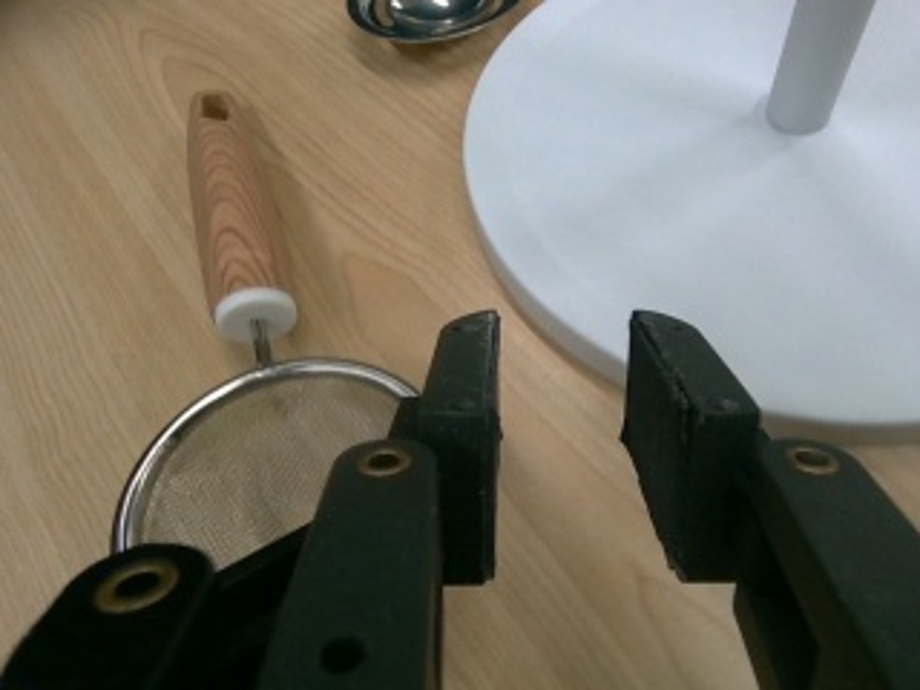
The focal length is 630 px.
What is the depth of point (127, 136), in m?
0.236
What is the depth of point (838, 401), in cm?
14.4
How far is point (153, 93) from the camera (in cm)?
24.8
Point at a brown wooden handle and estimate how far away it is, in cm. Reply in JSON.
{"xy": [242, 263], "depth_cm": 16.5}
